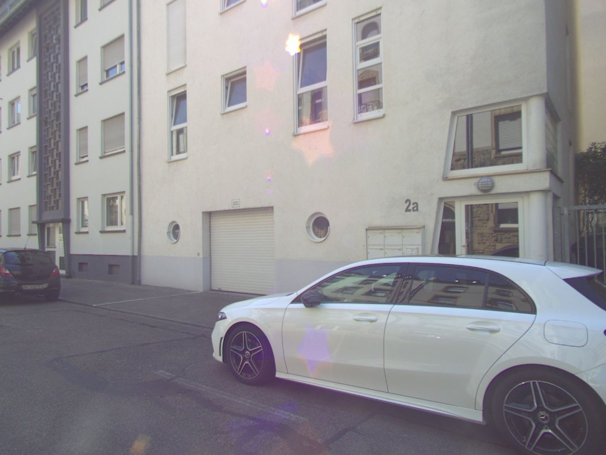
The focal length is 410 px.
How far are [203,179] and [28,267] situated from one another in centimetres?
514

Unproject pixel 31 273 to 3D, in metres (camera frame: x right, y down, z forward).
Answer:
(-7.15, 1.18, 10.30)

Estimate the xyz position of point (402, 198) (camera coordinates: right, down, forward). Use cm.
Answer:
(195, -56, 840)

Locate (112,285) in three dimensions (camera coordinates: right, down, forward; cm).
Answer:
(-672, 198, 1404)

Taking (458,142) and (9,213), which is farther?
(9,213)

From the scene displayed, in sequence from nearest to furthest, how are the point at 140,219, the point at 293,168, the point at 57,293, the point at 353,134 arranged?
the point at 353,134 → the point at 293,168 → the point at 57,293 → the point at 140,219

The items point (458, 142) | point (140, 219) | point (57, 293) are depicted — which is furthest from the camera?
point (140, 219)

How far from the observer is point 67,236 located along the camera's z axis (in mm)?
16465

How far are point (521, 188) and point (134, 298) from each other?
9.40 metres

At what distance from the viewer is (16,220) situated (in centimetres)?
2023

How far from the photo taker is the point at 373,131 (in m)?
8.75

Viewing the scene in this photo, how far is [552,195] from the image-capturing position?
7.19 m

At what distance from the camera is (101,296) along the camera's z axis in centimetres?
1165

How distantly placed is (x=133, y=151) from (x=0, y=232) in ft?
45.0

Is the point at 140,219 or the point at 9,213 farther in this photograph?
the point at 9,213

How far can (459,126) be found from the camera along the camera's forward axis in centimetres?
787

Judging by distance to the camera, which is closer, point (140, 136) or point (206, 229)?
point (206, 229)

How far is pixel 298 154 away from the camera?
985 cm

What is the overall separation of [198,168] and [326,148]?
4366 mm

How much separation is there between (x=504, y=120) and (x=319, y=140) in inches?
194

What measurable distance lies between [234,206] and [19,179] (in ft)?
51.5

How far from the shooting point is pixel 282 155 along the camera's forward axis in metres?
10.1

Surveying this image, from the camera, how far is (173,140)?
13.0m
